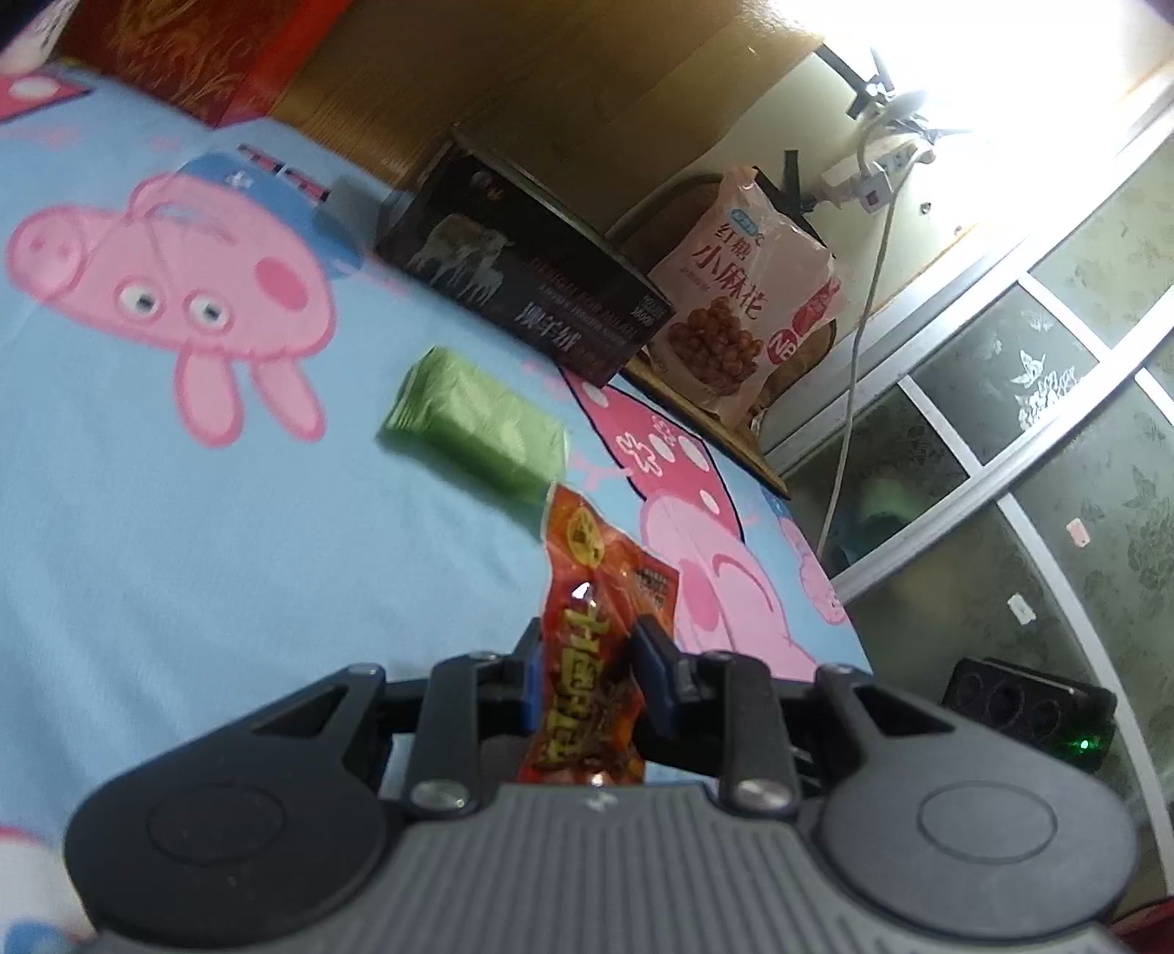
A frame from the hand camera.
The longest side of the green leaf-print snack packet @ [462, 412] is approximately 3.1 inches.
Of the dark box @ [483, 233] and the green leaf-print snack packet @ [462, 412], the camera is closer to the green leaf-print snack packet.
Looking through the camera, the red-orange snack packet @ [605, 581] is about 6.0 inches away.
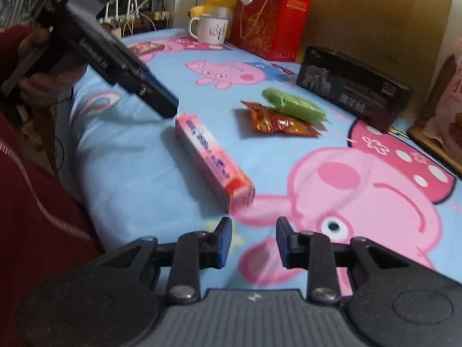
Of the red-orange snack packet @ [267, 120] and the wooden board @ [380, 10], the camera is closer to the red-orange snack packet.
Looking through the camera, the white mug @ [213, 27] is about 23.1 inches away.
